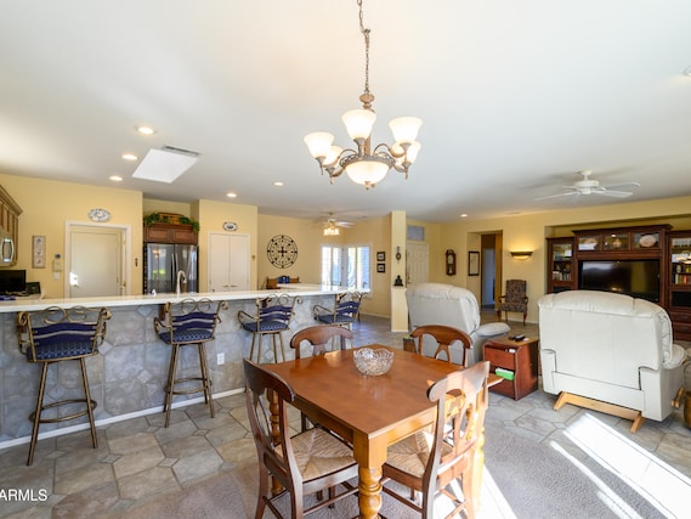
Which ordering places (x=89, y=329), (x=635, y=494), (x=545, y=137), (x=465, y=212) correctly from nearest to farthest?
(x=635, y=494) → (x=89, y=329) → (x=545, y=137) → (x=465, y=212)

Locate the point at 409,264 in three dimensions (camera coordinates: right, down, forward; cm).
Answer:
(172, 13, 929)

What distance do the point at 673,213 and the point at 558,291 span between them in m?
2.40

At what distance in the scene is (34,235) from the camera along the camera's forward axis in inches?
205

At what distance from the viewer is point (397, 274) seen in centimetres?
759

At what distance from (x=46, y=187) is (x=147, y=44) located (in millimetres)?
4686

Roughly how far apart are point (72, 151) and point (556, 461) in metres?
5.45

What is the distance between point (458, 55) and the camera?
6.87 feet

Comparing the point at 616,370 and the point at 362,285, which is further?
the point at 362,285

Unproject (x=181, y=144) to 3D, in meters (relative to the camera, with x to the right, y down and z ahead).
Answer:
(-1.72, -1.21, 3.68)

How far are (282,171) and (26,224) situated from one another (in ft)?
12.8

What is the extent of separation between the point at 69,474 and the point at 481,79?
12.5ft

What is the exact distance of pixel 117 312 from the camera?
10.3ft

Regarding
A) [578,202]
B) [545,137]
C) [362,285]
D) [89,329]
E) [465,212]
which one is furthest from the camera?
[362,285]

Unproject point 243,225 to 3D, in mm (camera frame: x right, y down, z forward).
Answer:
(-2087, -698, 7164)

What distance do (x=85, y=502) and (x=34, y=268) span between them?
4660 mm

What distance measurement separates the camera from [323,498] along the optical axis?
2.12 meters

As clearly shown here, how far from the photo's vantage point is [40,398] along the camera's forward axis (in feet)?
8.25

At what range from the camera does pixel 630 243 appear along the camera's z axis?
6646 mm

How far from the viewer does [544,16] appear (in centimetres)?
177

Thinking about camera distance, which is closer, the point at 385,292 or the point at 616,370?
the point at 616,370

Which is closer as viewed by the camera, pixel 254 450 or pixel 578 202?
pixel 254 450

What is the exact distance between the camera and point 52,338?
249 centimetres
